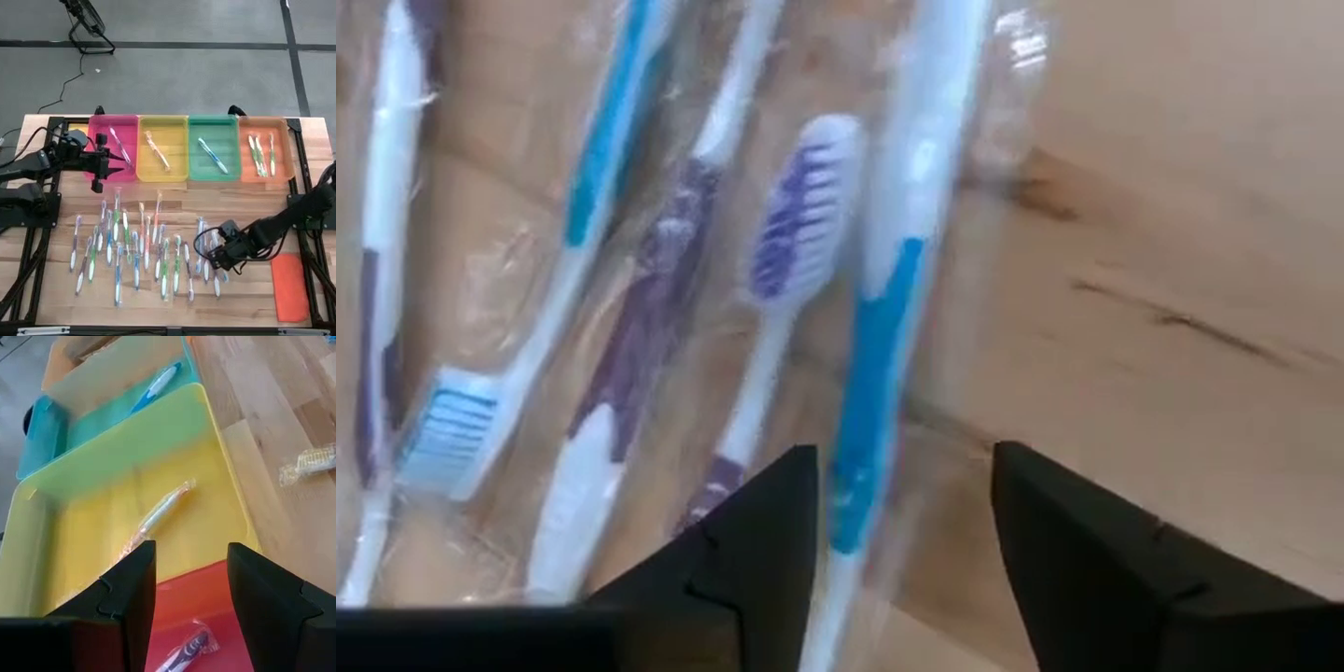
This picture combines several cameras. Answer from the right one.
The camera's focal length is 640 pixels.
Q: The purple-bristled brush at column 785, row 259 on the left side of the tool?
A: yes
